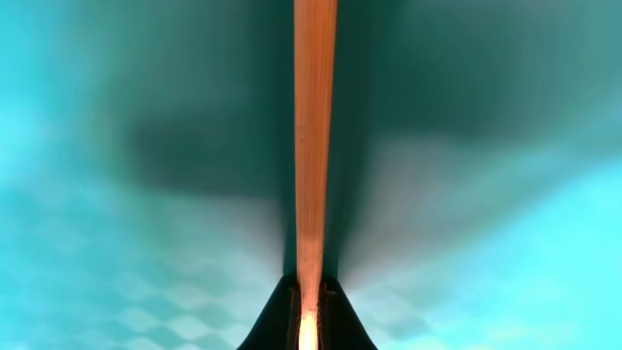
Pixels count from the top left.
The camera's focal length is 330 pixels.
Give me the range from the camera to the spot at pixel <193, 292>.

~103 mm

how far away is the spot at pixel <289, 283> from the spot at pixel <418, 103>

~56 mm

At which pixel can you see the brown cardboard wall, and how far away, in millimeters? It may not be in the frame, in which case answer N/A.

N/A

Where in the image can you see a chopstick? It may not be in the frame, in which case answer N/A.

<313, 144>

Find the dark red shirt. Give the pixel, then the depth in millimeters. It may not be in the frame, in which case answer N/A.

N/A

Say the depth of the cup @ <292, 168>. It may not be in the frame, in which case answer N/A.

N/A

